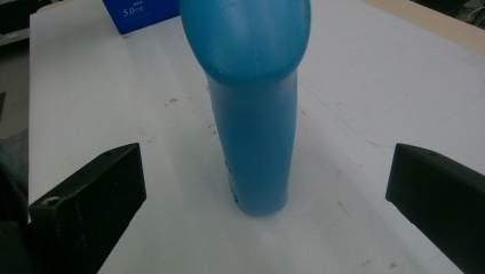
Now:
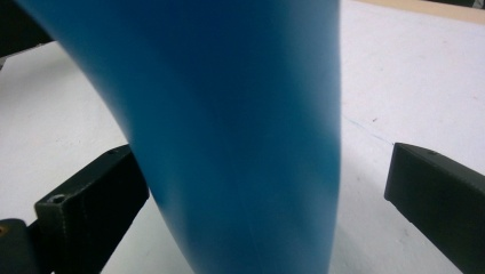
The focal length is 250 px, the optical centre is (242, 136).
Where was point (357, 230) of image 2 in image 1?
[311, 170]
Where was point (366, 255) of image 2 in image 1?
[313, 183]
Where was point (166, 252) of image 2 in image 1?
[197, 177]
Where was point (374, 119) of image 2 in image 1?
[337, 103]
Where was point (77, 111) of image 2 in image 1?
[115, 76]
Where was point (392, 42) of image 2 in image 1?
[367, 41]
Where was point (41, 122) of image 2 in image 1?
[87, 83]
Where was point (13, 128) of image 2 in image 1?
[64, 86]
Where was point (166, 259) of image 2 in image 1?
[198, 181]
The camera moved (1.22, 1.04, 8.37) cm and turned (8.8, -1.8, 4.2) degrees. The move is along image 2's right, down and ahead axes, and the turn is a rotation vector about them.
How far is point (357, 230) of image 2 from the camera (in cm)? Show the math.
In image 1: (311, 170)
Lens distortion: small
With the camera's turn undone = (311, 170) rotated by (-8.8, 1.8, -4.2) degrees = (326, 205)
Parallax in x = 326 - 357 = -31 px
Pixels from centre = 326 - 242 = 84 px
Depth = (focal length · move right - pixels from centre · move ahead) / parallax = (250 · 1.22 - 84 · 8.37) / (-31) = (305 - 703.08) / (-31) = -398.08 / (-31) = 12.8 cm
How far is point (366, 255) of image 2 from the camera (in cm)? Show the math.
In image 1: (313, 183)
Lens distortion: small
With the camera's turn undone = (313, 183) rotated by (-8.8, 1.8, -4.2) degrees = (330, 219)
Parallax in x = 330 - 366 = -36 px
Pixels from centre = 330 - 242 = 88 px
Depth = (focal length · move right - pixels from centre · move ahead) / parallax = (250 · 1.22 - 88 · 8.37) / (-36) = (305 - 736.56) / (-36) = -431.56 / (-36) = 12.0 cm
